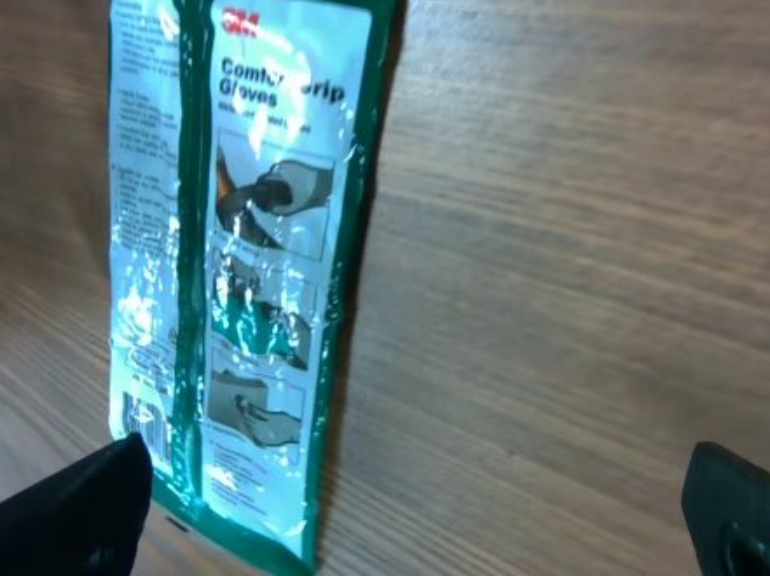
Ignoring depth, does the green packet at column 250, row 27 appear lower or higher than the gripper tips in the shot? higher
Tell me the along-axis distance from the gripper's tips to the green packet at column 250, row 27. 13.3 cm
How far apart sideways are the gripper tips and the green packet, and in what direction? left: 5.7 cm
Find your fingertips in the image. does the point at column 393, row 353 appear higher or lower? higher
